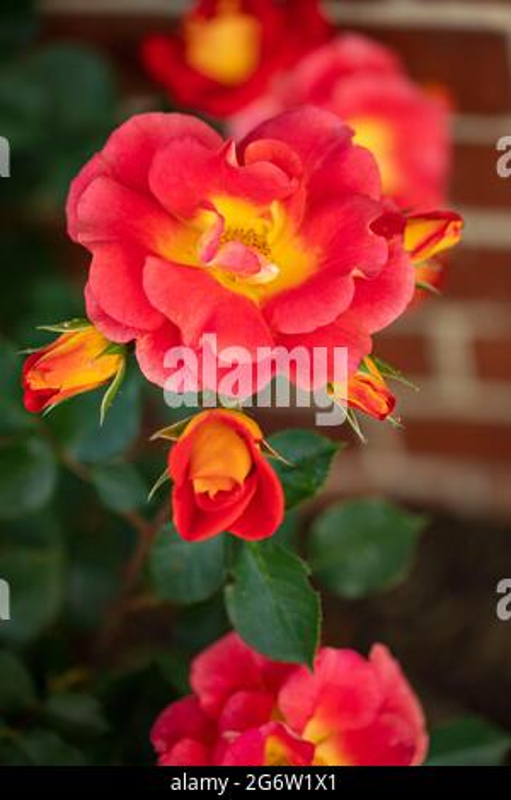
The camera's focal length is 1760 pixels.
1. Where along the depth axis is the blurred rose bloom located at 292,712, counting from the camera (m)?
0.470
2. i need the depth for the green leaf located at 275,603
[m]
0.475
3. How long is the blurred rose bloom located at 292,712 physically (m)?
0.072
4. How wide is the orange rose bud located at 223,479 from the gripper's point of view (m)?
0.031
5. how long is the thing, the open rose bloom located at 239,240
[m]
0.081
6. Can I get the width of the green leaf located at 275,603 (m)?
0.023
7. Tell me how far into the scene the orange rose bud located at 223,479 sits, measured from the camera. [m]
0.418
